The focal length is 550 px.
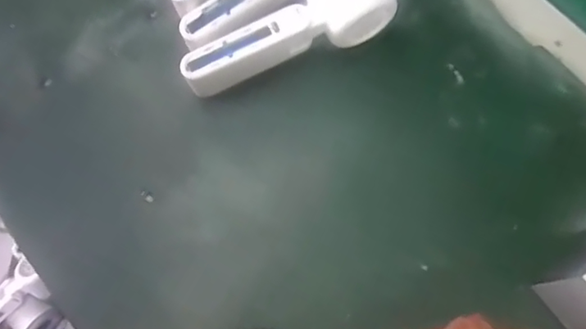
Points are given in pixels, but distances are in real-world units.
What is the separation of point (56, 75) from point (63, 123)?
4.0 centimetres

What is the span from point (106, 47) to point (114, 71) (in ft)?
0.071

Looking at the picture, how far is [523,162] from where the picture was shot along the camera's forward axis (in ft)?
1.398

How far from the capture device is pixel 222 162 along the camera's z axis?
43.3 cm

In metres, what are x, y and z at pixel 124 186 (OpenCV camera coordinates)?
(-0.130, 0.017, 0.422)

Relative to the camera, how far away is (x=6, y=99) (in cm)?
42.9

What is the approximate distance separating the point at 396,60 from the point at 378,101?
3.5 cm

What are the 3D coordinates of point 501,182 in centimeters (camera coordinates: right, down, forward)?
(15.9, 1.4, 42.8)

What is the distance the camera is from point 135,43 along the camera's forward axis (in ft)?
1.459

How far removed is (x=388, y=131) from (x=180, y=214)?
0.173 meters

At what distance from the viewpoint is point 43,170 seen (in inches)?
16.12

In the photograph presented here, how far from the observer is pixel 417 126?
0.433 meters

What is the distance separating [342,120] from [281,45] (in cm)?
7.6

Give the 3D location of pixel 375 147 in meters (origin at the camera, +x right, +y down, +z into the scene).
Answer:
(0.064, -0.013, 0.429)

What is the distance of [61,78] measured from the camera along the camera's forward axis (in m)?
0.433

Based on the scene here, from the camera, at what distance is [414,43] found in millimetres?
435

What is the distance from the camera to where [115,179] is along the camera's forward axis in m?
0.422

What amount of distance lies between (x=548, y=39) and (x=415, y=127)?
13.1 centimetres
